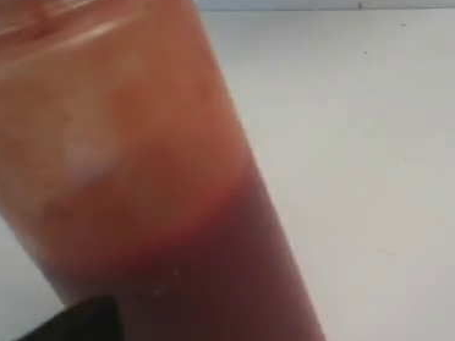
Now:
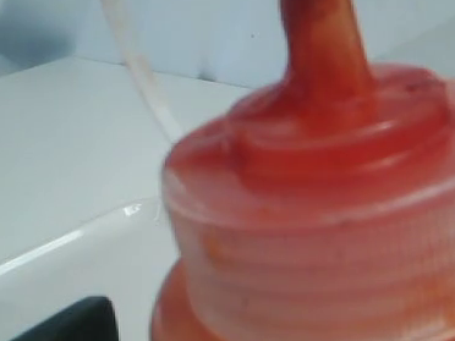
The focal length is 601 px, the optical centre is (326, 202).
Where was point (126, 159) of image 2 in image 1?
hidden
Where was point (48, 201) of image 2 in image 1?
out of view
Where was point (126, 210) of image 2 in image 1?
hidden
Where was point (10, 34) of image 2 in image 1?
out of view
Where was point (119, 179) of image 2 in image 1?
hidden
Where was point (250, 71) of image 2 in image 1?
out of view
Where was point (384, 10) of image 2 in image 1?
out of view
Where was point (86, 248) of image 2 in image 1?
hidden
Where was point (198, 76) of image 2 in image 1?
hidden
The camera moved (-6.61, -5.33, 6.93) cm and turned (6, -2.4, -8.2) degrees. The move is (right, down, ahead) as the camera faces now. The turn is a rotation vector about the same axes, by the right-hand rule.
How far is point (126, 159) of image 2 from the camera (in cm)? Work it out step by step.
Same point in image 1: hidden, so can't triangulate
Estimated depth ≈ 58.1 cm
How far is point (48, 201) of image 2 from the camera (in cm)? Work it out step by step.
Same point in image 1: out of view, so can't triangulate
Estimated depth ≈ 51.8 cm
